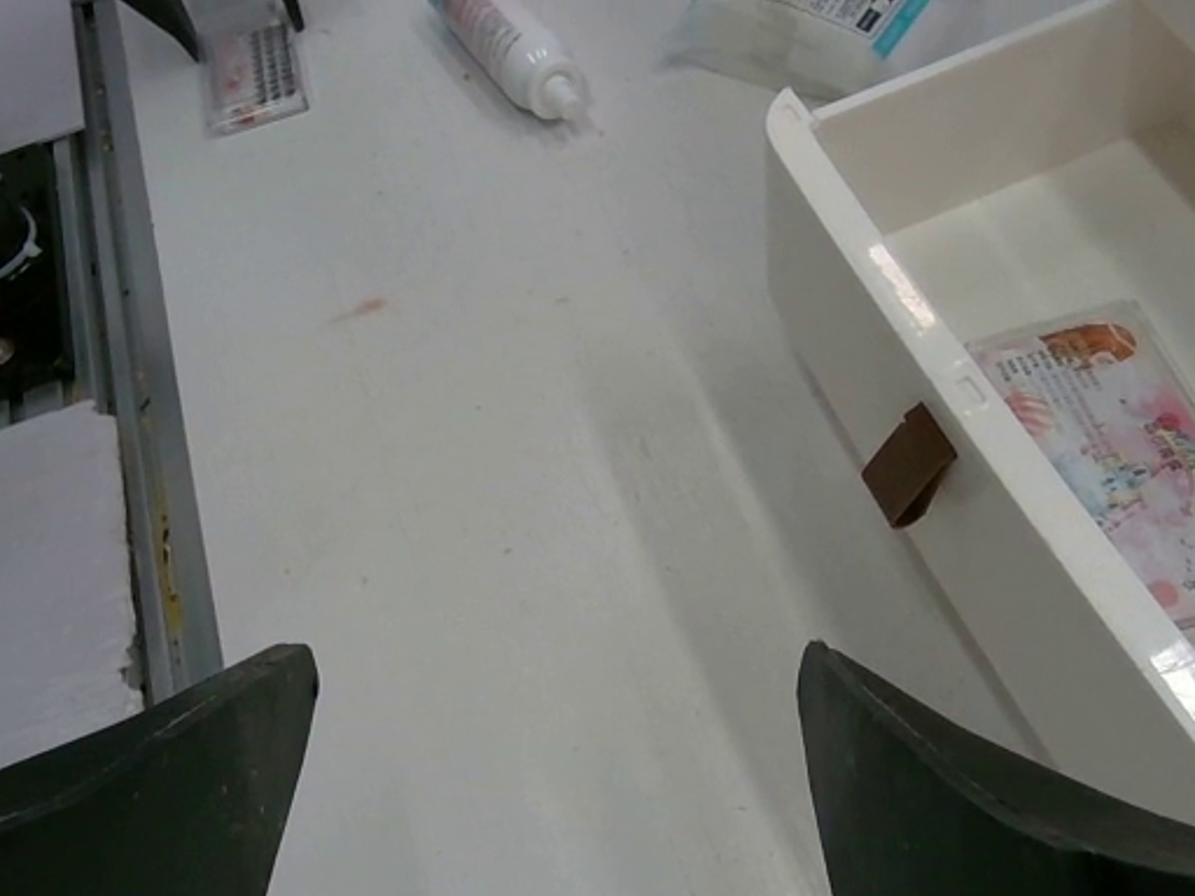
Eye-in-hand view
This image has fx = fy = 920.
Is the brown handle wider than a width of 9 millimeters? Yes
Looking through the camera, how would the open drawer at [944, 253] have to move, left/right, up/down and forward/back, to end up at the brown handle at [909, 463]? 43 millimeters left; 90 millimeters down; 83 millimeters back
